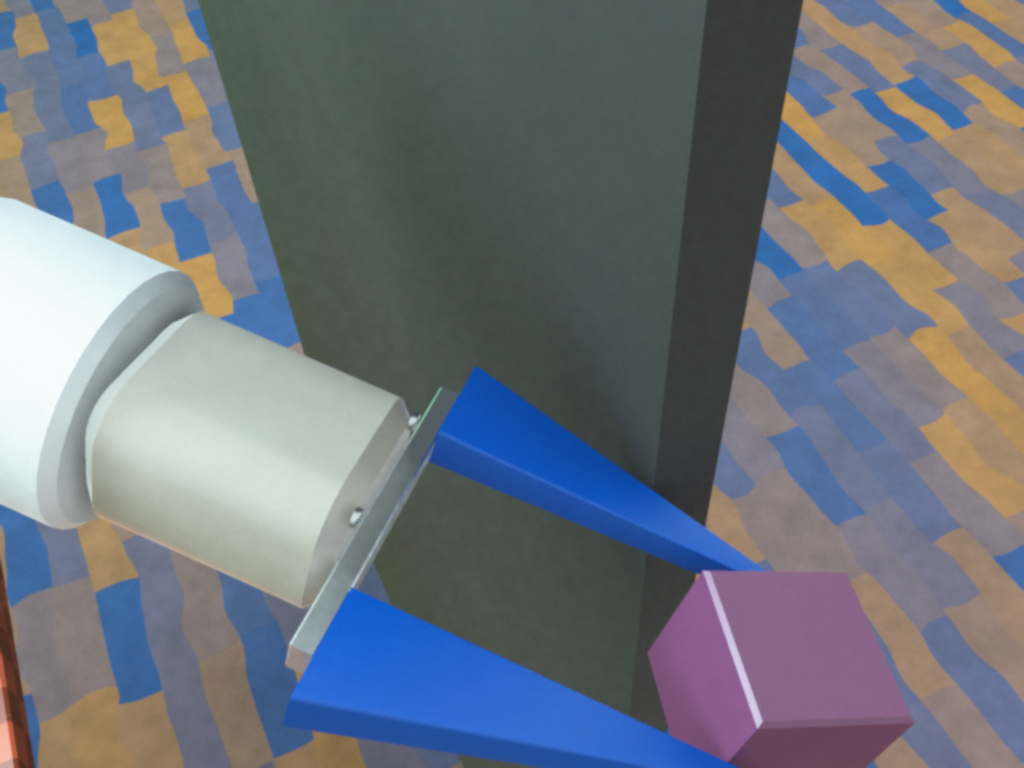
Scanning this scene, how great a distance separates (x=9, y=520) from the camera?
1.618 meters

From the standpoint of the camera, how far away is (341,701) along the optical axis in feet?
0.679

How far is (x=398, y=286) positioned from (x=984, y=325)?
1550 mm

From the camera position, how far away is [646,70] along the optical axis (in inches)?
7.66

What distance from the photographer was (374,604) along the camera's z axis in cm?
22.5

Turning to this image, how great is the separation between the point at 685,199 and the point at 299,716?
0.425 ft

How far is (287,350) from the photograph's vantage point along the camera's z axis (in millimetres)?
253

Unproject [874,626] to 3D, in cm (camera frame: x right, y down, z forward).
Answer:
(50.8, 34.0, 143.8)

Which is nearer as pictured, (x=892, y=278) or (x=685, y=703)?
(x=685, y=703)

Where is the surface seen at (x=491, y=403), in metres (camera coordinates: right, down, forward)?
(-0.006, 0.005, 0.279)

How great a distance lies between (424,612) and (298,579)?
2.744ft

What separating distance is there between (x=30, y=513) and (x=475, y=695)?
112 millimetres

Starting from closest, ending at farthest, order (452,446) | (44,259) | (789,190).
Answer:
(44,259), (452,446), (789,190)

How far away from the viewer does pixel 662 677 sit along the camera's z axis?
256 millimetres

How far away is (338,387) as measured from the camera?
24.6 centimetres

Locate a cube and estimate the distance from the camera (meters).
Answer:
(777, 672), 0.224 meters

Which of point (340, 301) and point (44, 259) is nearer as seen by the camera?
point (44, 259)

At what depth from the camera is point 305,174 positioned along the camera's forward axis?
68.7 centimetres
